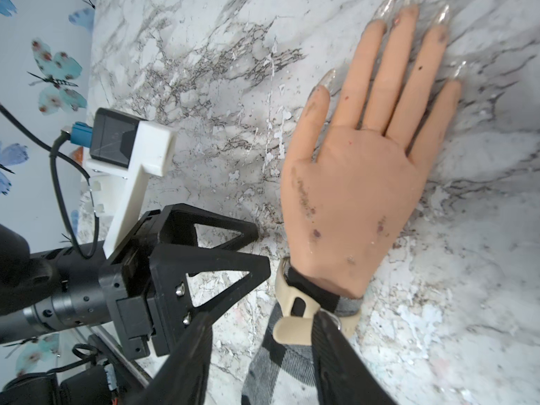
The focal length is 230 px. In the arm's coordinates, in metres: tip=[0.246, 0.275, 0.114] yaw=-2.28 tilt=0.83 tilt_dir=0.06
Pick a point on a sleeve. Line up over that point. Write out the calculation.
Sleeve: pixel (269, 382)
Going straight down, the gripper lands at: (319, 290)
Gap right in the image ~ -0.029 m
Gap up in the image ~ -0.055 m
Image right, in the arm's axes = (cos(yaw), sin(yaw)) = (cos(-2.28), sin(-2.28)) = (-0.651, -0.759)
Image up, in the arm's axes = (-sin(yaw), cos(yaw)) = (0.759, -0.651)
Move = gap right * image right + gap up * image up = -0.029 * (-0.651, -0.759) + (-0.055) * (0.759, -0.651) = (-0.023, 0.058) m
Target = tip + move = (0.246, 0.275) + (-0.023, 0.058) = (0.223, 0.333) m
Length of the move = sqrt((-0.023)**2 + 0.058**2) = 0.062 m
Lined up already (within 0.02 m)? 0.062 >= 0.02, so no
